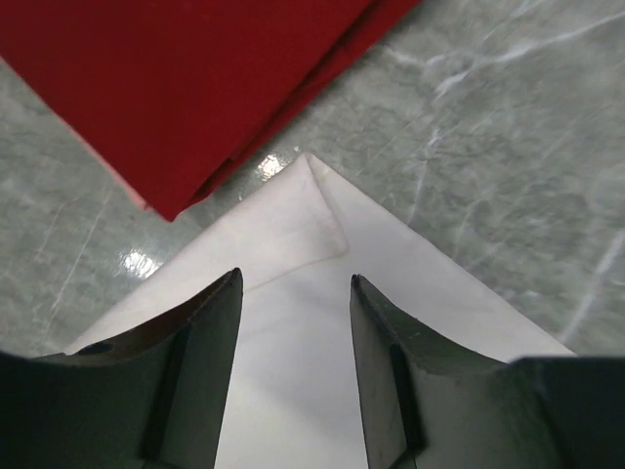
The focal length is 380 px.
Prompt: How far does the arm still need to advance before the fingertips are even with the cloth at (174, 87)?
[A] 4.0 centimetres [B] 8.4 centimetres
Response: B

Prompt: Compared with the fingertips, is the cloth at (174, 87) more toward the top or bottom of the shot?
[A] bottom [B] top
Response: B

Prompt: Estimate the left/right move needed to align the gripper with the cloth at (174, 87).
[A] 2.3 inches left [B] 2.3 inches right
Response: A

